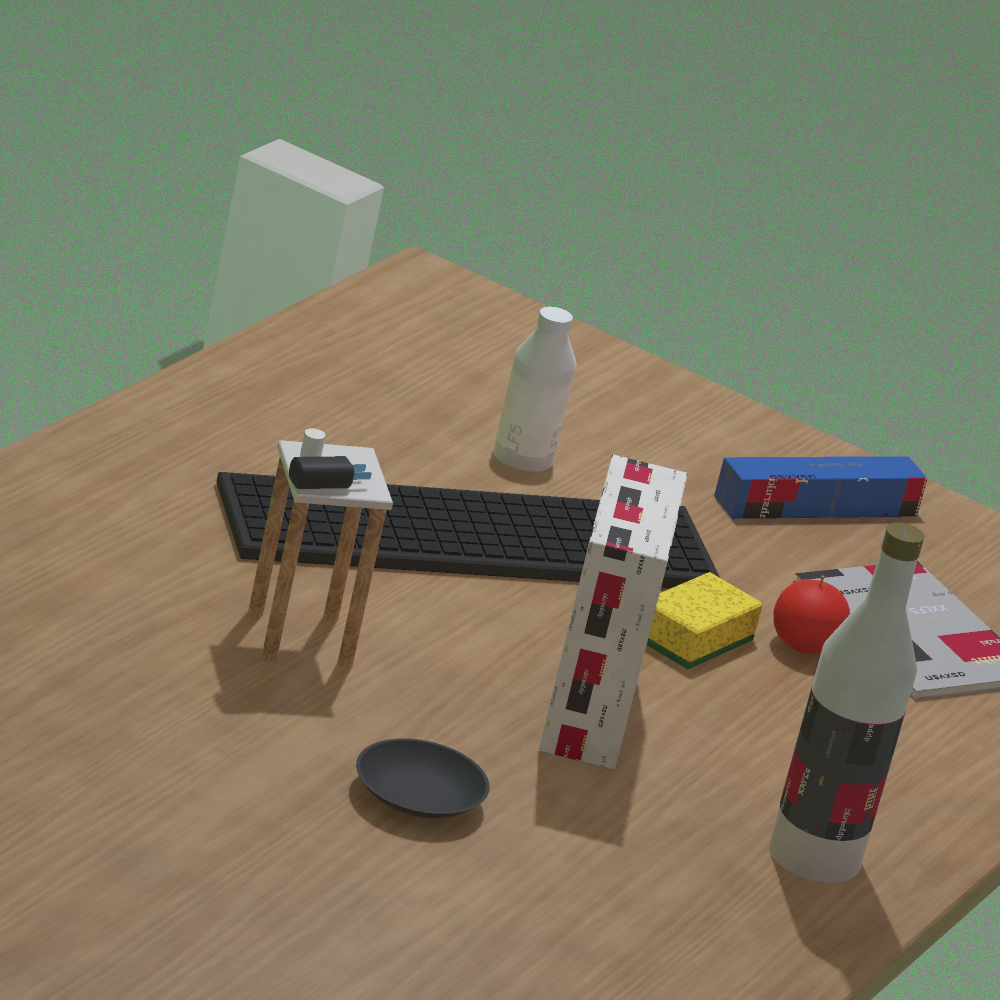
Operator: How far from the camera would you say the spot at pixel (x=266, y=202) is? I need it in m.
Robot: It's 5.5 m away.
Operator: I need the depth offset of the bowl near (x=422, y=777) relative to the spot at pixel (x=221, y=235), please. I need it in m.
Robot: Estimated -2.6 m.
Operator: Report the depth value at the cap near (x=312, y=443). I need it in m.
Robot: The depth is 3.6 m.
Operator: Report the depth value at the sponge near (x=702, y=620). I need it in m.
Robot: That's 3.8 m.
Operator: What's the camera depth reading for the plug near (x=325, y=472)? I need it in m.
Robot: Close to 3.6 m.
